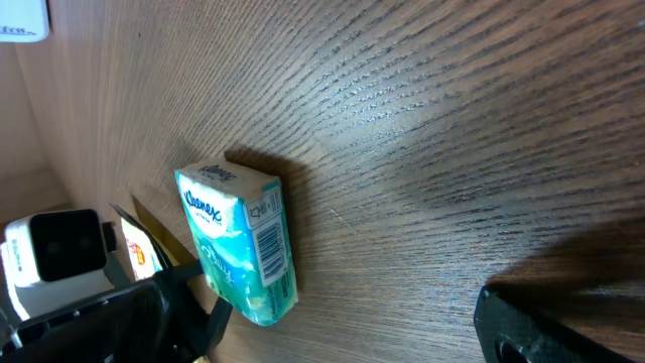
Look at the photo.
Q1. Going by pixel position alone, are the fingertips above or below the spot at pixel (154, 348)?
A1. Above.

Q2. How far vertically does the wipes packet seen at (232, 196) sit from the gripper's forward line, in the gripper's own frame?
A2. Up 1.5 cm.

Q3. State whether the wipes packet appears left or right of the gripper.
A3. Left.

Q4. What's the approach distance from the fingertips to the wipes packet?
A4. 3.8 cm.

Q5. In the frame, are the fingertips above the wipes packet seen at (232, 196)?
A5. No.

